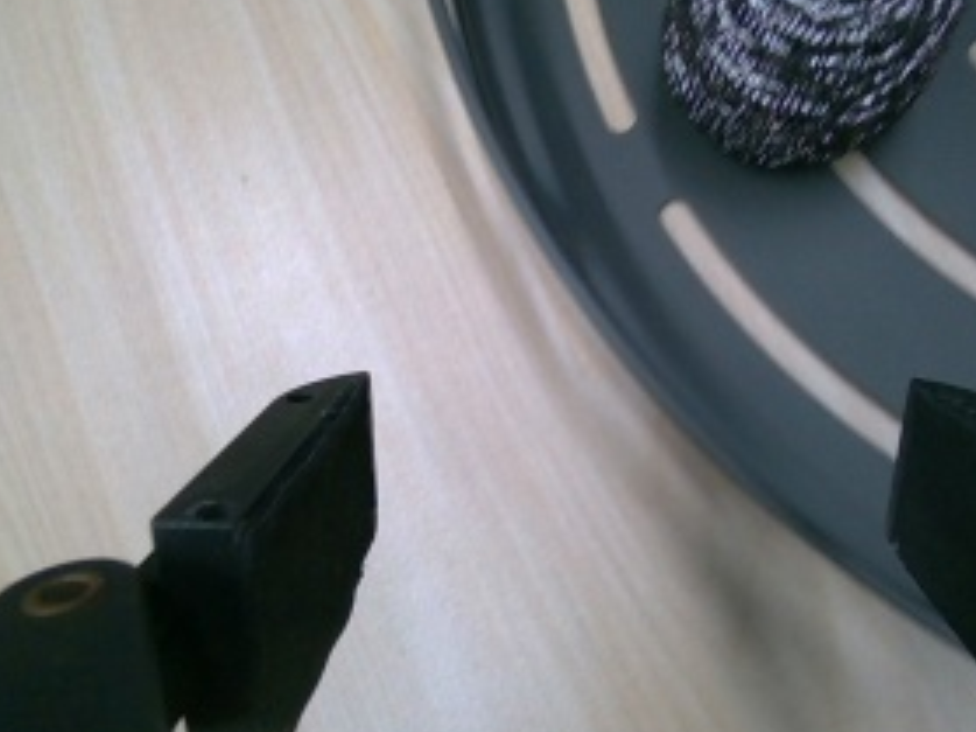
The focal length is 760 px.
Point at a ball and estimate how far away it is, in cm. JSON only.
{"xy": [816, 40], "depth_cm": 14.2}
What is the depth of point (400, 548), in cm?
18.2
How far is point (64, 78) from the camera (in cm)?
20.8
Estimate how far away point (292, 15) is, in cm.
20.0
